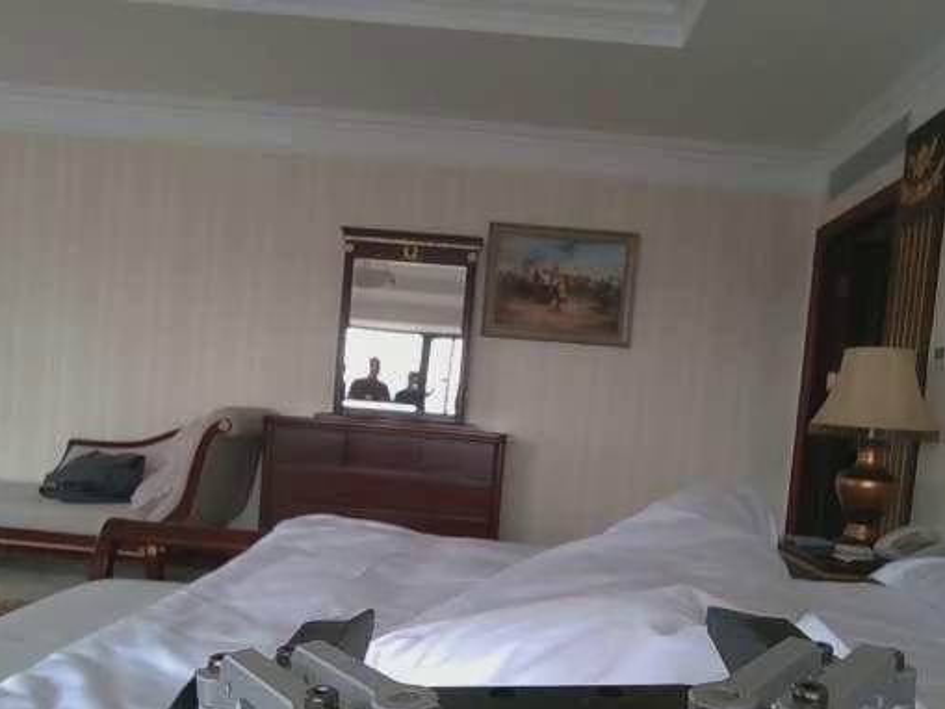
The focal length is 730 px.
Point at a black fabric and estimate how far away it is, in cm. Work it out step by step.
Pixel: (97, 477)
Endpoints: (47, 476), (142, 476)
Apparent size = 142 - 47 = 95 px
True size ≈ 43.1 cm
Distance from the camera = focal length × true size / apparent size = 730 × 43.1 / 95 = 331.2 cm
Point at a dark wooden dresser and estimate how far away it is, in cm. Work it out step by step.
Pixel: (427, 477)
Endpoints: (263, 471), (503, 480)
Apparent size = √((503 - 263)² + (480 - 471)²) = 240 px
True size ≈ 114.4 cm
Distance from the camera = focal length × true size / apparent size = 730 × 114.4 / 240 = 348.0 cm
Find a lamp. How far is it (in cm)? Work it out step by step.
Pixel: (877, 398)
Endpoints: (839, 497), (911, 350)
Apparent size = √((911 - 839)² + (497 - 350)²) = 164 px
True size ≈ 57.9 cm
Distance from the camera = focal length × true size / apparent size = 730 × 57.9 / 164 = 257.7 cm
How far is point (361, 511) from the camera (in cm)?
349.5
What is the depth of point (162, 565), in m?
3.264
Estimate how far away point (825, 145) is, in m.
3.746
